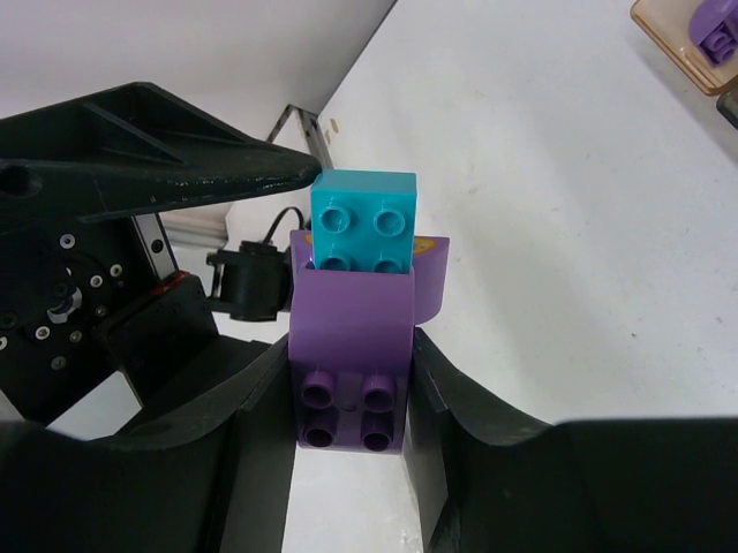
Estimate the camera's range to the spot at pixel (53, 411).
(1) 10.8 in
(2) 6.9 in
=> (2) 6.9 in
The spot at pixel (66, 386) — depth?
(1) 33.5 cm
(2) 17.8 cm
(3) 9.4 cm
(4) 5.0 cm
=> (2) 17.8 cm
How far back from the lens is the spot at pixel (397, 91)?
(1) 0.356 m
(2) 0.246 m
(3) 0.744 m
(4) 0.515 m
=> (4) 0.515 m
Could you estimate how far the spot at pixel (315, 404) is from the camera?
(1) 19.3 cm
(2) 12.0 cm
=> (2) 12.0 cm
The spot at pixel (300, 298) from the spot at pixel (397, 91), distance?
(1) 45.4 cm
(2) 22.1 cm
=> (1) 45.4 cm
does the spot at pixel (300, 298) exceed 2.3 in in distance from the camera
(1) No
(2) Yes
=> (2) Yes
